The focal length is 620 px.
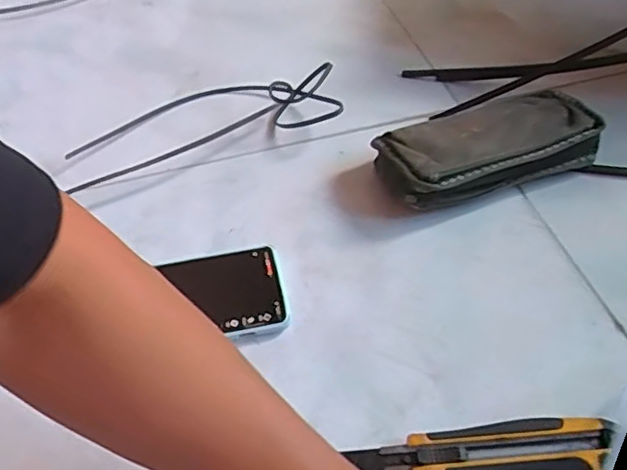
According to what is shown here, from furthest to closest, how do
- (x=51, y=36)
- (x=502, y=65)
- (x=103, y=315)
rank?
(x=51, y=36)
(x=502, y=65)
(x=103, y=315)

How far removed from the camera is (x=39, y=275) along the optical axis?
0.255 metres

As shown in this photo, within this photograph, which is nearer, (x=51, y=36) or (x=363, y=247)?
(x=363, y=247)

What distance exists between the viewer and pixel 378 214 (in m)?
0.538

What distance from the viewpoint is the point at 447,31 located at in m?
0.694

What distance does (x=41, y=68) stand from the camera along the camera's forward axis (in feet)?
2.160

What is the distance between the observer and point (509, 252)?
1.670 feet

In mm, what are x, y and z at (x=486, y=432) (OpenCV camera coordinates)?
(111, 127, 402)

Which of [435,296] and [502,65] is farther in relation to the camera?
[502,65]

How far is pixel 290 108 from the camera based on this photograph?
1.961 ft

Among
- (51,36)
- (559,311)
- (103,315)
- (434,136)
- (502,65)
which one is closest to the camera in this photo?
(103,315)

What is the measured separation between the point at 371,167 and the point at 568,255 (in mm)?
183

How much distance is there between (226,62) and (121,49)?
120mm

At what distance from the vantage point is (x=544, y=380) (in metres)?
0.427

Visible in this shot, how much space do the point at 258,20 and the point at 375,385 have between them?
1.485 ft

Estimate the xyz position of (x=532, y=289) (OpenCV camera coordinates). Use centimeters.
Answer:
(17.2, 4.2, 48.9)

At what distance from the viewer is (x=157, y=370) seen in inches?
11.10

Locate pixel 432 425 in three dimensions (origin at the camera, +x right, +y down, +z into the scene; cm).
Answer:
(7.8, 12.5, 41.1)

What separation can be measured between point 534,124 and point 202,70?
34.0 centimetres

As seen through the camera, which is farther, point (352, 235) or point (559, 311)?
point (352, 235)

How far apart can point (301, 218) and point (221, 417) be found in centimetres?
26.4

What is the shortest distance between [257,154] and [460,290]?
22.1 cm

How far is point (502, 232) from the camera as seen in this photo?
1.710 feet
